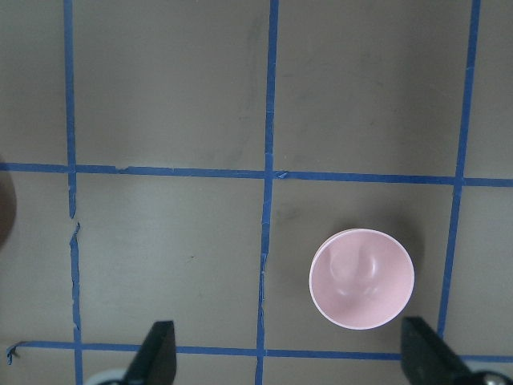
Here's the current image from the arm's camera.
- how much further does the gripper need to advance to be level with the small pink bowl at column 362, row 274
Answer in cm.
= 30.9
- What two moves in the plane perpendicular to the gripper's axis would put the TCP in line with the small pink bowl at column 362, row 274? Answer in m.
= 0.119 right, 0.078 down
